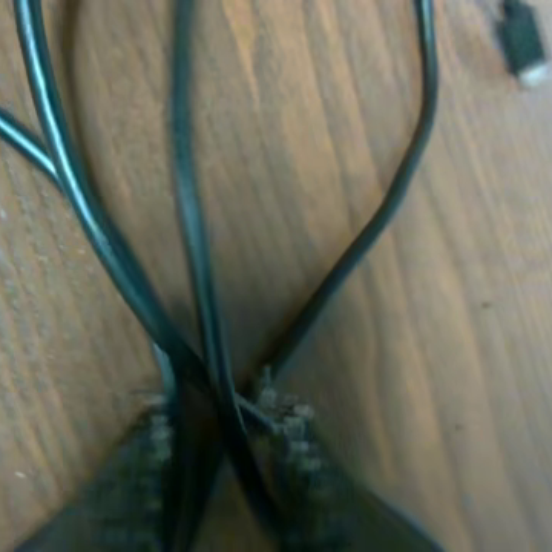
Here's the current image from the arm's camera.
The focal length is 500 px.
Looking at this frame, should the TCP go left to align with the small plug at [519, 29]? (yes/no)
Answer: No.
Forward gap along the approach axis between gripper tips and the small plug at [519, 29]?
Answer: 13.6 centimeters.
